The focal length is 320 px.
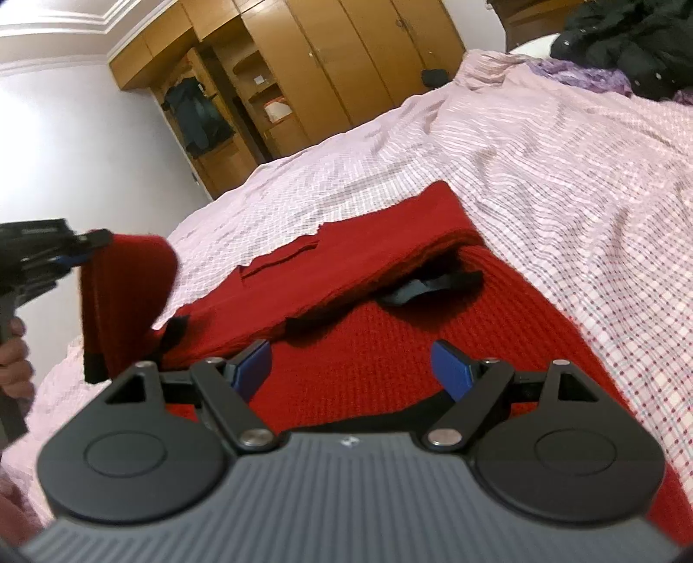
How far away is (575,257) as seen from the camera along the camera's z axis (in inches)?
7.09

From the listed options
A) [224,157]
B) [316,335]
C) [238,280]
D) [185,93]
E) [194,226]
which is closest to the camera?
[316,335]

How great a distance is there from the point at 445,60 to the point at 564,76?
2226 mm

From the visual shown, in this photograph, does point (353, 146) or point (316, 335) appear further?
point (353, 146)

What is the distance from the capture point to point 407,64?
227.5 centimetres

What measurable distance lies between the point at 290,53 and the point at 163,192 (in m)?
1.801

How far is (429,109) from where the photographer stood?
1.013 m

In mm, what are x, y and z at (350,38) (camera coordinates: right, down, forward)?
(-10, -1931, 2172)

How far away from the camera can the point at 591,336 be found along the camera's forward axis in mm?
126

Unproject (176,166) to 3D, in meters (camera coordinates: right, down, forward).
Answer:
(-1.942, -1.158, 3.070)

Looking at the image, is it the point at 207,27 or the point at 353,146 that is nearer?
the point at 353,146

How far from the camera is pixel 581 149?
0.299 meters

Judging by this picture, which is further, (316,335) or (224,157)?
(224,157)

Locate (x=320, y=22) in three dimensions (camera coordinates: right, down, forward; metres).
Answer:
(-0.262, -2.075, 2.102)

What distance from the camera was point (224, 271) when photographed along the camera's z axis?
0.509 meters

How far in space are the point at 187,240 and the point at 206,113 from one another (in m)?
2.413

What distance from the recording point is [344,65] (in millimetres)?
2300

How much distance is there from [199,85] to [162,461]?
11.687 feet

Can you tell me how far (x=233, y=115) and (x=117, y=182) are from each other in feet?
4.460

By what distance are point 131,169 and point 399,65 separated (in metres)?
2.570

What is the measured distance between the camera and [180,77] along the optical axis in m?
2.682

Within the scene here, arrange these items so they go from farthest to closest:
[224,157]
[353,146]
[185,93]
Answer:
[224,157] → [185,93] → [353,146]

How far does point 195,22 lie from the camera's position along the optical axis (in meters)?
2.066
